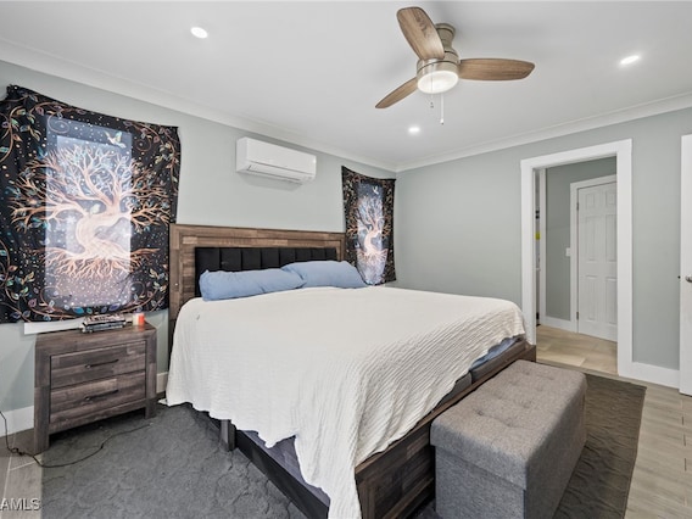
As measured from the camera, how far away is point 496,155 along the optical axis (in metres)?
3.95

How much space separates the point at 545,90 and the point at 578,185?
2.64m

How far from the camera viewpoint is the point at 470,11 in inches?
69.4

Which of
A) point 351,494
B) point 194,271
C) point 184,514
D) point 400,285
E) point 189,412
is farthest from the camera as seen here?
point 400,285

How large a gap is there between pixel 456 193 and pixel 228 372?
11.9 feet

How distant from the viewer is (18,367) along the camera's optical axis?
6.98 ft

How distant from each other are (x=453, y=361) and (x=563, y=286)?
165 inches

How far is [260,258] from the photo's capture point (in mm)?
3238

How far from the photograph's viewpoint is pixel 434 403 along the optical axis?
60.6 inches

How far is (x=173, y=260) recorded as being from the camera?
274cm

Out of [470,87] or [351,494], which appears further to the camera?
[470,87]

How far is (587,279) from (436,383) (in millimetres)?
4309

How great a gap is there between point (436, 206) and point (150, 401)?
3.89 metres

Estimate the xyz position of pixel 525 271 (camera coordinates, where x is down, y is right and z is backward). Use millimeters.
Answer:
(132, 2046, -3704)

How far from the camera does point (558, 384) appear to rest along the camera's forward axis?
1.78 metres

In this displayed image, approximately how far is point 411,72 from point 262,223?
1.98 m

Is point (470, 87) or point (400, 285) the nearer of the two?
point (470, 87)

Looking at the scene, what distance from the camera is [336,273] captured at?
338 centimetres

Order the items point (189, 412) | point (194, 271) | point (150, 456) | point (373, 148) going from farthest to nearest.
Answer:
point (373, 148), point (194, 271), point (189, 412), point (150, 456)

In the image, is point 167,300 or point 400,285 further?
point 400,285

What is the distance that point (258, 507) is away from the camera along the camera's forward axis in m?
1.49

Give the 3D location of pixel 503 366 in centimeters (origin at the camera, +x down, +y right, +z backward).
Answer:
(72, 106, -219)

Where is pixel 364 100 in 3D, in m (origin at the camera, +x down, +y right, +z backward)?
(-1.39, 0.16, -2.84)
